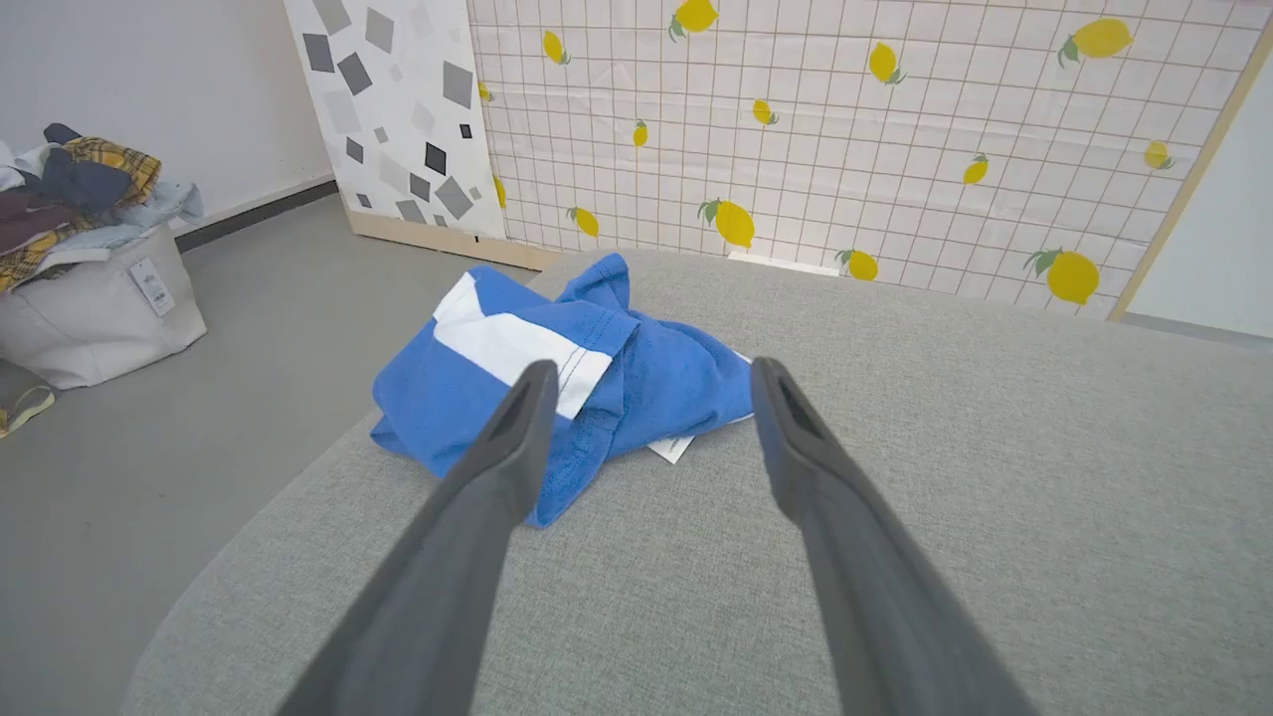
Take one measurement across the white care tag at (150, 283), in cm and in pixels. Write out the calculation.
Actual size ~ 10.7 cm
Endpoints: (137, 261), (167, 312)
Size in pixels = sqrt((167 - 137)**2 + (312 - 261)**2) = 59 px
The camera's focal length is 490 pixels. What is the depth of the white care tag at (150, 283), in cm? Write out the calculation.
Distance from the camera = focal length * actual size / size in pixels = 490 * 10.7 / 59 = 88.9 cm
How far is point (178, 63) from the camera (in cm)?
125.1
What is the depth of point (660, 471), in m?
0.27
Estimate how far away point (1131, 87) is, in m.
0.65
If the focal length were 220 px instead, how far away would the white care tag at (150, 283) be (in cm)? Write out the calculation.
Distance from the camera = focal length * actual size / size in pixels = 220 * 10.7 / 59 = 39.9 cm
